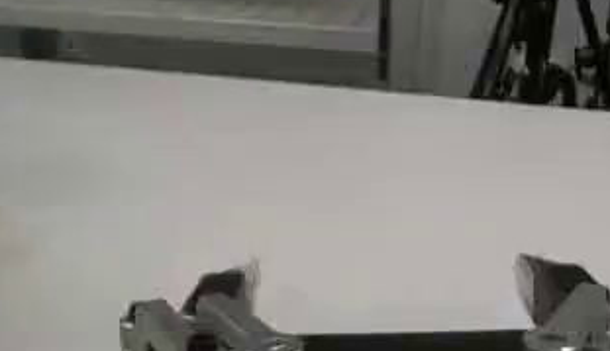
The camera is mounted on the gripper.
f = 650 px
What's the depth of the spot at x=393, y=144 in this frame? 0.543 m
The spot at x=405, y=136 vs the spot at x=314, y=320: is the first one nearer the camera? Answer yes or no. No
Estimate how far from the lens the spot at x=228, y=22 is. 1.136 m
The spot at x=293, y=269 nearer to the lens than the spot at x=12, y=99? Answer yes or no. Yes
What's the z-distance of the spot at x=332, y=34 from the camera? 1.077 m
